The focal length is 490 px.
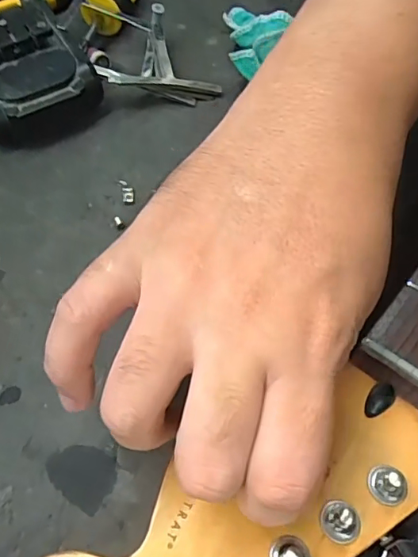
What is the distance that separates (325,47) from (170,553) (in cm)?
19.5

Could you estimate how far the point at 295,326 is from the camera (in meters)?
0.15

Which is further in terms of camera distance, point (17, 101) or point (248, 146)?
point (17, 101)

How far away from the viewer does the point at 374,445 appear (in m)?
0.20

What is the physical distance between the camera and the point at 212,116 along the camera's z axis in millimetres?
328

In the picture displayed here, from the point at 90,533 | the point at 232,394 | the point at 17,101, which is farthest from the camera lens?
the point at 17,101

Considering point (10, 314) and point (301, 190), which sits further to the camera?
point (10, 314)

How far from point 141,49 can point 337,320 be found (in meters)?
0.28

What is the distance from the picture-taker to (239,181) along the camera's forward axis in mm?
171

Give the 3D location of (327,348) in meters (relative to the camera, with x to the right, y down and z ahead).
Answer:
(0.036, 0.021, 0.151)

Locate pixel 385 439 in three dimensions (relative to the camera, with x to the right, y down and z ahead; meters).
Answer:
(0.072, 0.066, 0.203)

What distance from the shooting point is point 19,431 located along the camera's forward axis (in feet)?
0.72

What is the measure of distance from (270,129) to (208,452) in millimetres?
112

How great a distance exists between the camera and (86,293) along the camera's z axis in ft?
0.53

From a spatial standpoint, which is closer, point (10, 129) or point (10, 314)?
point (10, 314)

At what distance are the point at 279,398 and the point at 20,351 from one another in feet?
0.48

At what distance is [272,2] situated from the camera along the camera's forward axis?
40.1 centimetres

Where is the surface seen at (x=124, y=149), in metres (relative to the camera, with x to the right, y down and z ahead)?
(-0.053, -0.081, 0.311)

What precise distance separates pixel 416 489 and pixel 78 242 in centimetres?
19.9

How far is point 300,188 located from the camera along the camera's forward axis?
167 mm

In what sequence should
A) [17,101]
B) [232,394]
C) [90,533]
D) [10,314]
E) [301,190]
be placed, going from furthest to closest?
[17,101]
[10,314]
[90,533]
[301,190]
[232,394]

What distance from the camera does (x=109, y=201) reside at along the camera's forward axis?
0.29 metres

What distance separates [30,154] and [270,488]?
0.811 ft
